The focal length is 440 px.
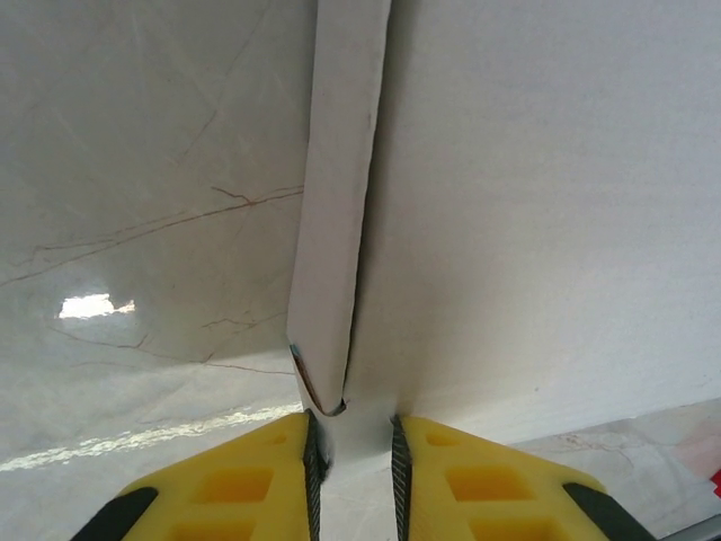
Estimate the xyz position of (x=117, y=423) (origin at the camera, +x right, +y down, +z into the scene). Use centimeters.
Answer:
(-5.4, 3.4, 10.0)

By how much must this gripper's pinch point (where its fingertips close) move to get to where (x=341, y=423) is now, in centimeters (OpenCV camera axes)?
(-0.3, -0.3, 0.2)

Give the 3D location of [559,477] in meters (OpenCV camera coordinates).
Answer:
(0.030, 0.030, 0.063)

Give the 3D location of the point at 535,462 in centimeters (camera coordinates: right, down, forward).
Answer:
(2.8, 2.9, 6.7)

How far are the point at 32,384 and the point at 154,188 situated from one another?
49 millimetres

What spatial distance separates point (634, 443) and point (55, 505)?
22.8 cm

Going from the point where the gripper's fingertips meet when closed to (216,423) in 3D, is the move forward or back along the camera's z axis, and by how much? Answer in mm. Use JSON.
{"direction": "forward", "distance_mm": 18}

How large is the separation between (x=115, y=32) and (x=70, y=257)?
0.129 ft

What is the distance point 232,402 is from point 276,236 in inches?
1.80

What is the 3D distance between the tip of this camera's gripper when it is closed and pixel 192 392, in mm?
41

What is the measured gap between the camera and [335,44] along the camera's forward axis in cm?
7.2

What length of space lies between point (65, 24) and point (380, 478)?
5.63 inches

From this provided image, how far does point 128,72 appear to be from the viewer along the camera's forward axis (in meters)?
0.069

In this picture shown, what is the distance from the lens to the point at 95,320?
87 millimetres

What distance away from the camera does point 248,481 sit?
0.227ft

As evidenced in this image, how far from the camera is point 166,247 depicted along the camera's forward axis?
0.085 meters

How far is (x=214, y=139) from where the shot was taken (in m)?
0.078

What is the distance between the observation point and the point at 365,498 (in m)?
0.150

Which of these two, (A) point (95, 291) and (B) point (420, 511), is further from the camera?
(A) point (95, 291)

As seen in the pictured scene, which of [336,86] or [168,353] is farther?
[168,353]

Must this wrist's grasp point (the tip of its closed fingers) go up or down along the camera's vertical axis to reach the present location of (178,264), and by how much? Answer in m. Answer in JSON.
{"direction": "up", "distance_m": 0.037}

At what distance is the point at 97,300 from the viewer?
0.085m

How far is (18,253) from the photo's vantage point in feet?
0.249

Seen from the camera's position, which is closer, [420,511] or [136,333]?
[420,511]
